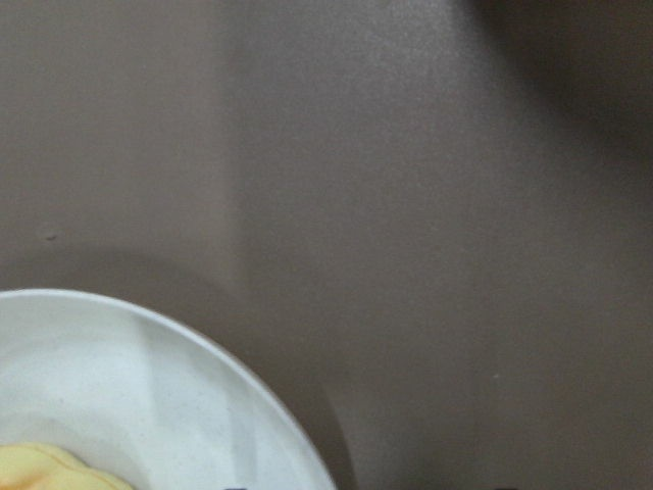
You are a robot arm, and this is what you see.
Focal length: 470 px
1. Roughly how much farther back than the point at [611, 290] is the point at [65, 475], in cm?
2.2 cm
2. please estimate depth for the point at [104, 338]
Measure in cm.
16.6 cm
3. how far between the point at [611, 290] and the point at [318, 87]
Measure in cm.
11.4 cm
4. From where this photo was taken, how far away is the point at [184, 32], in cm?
16.6 cm
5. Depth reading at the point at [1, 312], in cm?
16.3 cm
